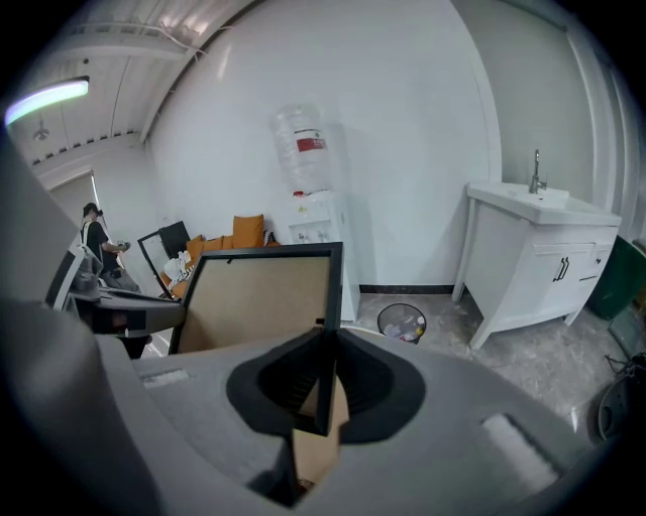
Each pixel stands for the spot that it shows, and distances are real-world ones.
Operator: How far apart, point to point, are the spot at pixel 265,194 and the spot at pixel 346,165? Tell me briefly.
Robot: Roughly 66.2 cm in a straight line.
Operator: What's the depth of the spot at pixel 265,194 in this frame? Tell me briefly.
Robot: Approximately 111.8 cm.
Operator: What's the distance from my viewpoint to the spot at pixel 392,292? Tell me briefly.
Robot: I'd say 117.6 cm.
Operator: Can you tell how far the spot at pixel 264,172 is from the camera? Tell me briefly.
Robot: Somewhere near 103.2 cm.
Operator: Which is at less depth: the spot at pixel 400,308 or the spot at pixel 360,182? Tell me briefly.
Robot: Should be the spot at pixel 400,308.
